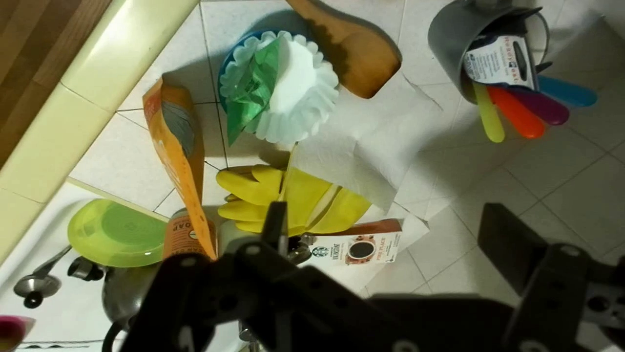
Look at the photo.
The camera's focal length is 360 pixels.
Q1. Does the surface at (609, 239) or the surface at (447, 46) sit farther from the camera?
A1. the surface at (609, 239)

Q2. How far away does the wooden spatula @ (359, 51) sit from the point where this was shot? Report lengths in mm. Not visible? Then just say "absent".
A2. about 406mm

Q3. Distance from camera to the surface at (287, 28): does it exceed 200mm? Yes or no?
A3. yes

